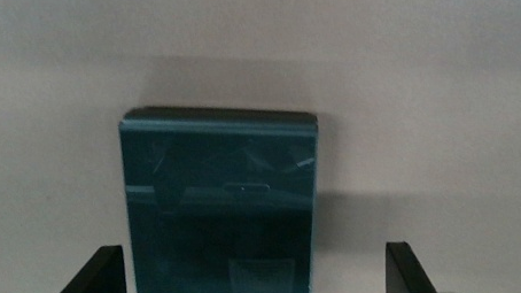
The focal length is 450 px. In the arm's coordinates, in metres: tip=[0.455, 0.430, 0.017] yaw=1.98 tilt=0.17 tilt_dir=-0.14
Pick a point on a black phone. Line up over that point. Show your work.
Black phone: pixel (219, 202)
Spot straight below the gripper: (256, 248)
Offset right in the picture: about -0.013 m
Offset up in the picture: about 0.020 m
Picture right, in the arm's axes = (cos(yaw), sin(yaw)) = (cos(1.98), sin(1.98)) = (-0.398, 0.917)
Picture up, in the arm's axes = (-sin(yaw), cos(yaw)) = (-0.917, -0.398)
Move = offset right * picture right + offset up * picture up = -0.013 * (-0.398, 0.917) + 0.020 * (-0.917, -0.398) = (-0.013, -0.020) m
New position = tip + move = (0.455, 0.430) + (-0.013, -0.020) = (0.442, 0.410) m
Length of the move = sqrt((-0.013)^2 + (-0.020)^2) = 0.024 m
Already lined up (within 0.02 m)? 0.024 >= 0.02, so no
